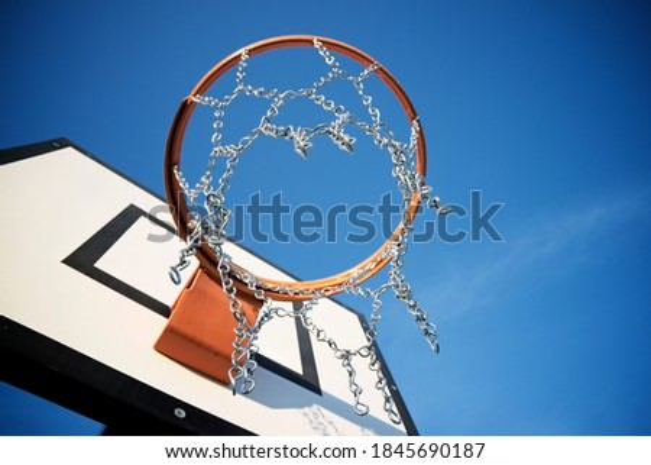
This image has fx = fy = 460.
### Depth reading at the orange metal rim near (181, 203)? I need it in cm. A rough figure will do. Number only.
82

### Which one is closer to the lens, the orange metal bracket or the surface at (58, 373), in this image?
surface at (58, 373)

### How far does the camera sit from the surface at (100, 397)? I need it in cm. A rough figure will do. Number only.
64

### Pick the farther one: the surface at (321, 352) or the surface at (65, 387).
surface at (321, 352)

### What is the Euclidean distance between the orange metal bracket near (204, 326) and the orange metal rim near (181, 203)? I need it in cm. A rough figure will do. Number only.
22

